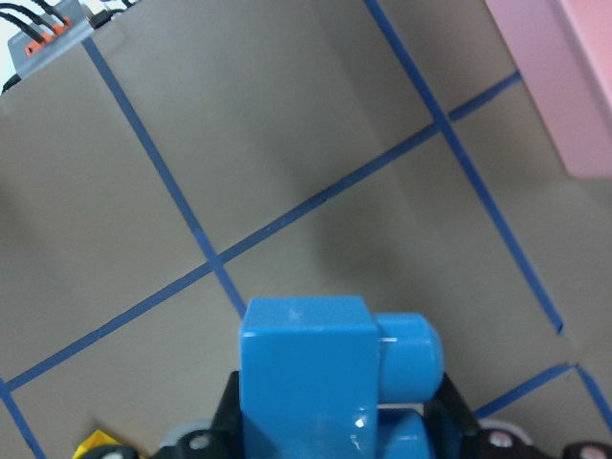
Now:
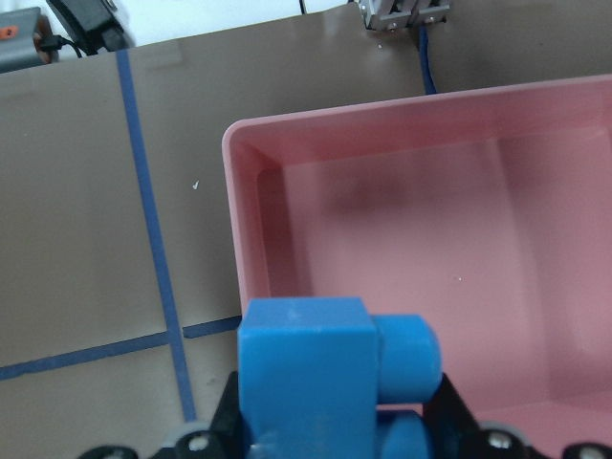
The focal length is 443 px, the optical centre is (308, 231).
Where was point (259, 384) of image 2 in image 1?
moved
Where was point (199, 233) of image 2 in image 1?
[430, 35]
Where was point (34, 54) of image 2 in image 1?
out of view
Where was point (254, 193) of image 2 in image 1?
out of view
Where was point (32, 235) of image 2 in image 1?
[289, 86]
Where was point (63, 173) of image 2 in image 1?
[296, 25]
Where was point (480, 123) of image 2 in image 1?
out of view
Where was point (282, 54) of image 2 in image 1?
out of view
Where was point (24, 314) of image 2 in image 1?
[306, 153]
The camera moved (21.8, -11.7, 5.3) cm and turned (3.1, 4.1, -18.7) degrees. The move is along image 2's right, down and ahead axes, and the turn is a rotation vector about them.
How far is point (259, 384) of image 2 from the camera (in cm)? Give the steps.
In image 1: it moved, so can't triangulate
Depth ~ 11.9 cm
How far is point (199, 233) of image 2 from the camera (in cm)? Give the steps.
In image 1: (430, 35)
Lens distortion: small
Corrected for the turn = (430, 35) rotated by (-3.1, -4.1, 18.7) degrees = (445, 108)
Shift in x = 445 - 199 = 246 px
Pixels from centre = 445 - 308 = 137 px
Depth = (focal length * move right - pixels from centre * move ahead) / shift = (443 * 21.8 - 137 * 5.3) / 246 = (9657.4 - 726.1) / 246 = 8931.3 / 246 = 36.3 cm
